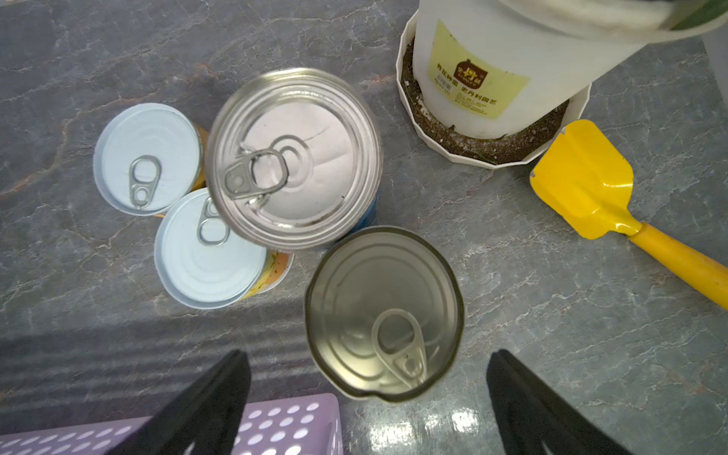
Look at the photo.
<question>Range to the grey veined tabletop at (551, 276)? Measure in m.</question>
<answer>0.220 m</answer>
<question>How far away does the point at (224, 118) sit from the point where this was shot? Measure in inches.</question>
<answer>5.0 in</answer>
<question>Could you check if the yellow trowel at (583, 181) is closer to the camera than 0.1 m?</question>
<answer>no</answer>
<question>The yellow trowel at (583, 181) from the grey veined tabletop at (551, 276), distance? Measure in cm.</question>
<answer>7.9 cm</answer>
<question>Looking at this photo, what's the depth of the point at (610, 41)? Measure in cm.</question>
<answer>10.2 cm</answer>
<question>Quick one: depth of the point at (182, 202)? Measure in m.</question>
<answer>0.171 m</answer>
